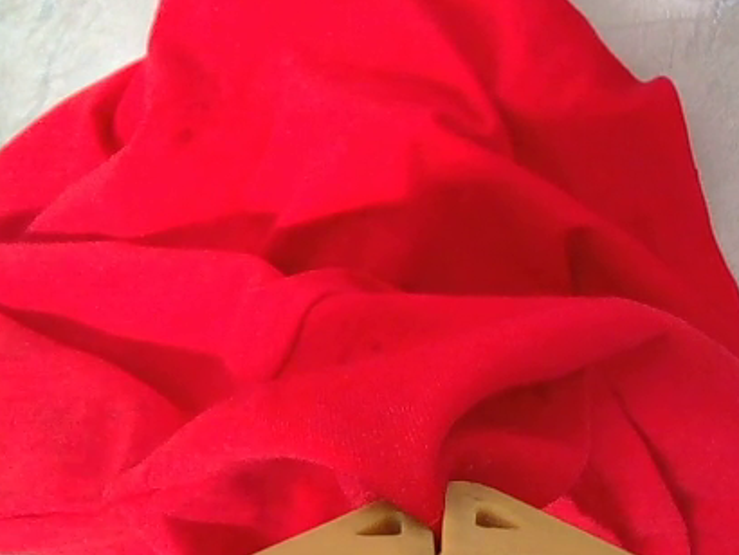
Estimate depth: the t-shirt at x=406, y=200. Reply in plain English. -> Estimated at 20.3 cm.
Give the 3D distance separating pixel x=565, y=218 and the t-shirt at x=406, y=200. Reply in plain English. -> I'd say 4.5 cm.
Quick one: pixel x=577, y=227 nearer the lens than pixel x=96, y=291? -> yes
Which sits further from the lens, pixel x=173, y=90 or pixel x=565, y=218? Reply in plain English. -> Pixel x=173, y=90 is more distant.
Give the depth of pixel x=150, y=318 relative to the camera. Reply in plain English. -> 25.0 cm.
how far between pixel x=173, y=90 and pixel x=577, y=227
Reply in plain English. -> Roughly 15.6 cm in a straight line.
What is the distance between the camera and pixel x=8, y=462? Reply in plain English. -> Depth: 26.9 cm.
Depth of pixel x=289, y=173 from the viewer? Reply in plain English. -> Its depth is about 23.5 cm.
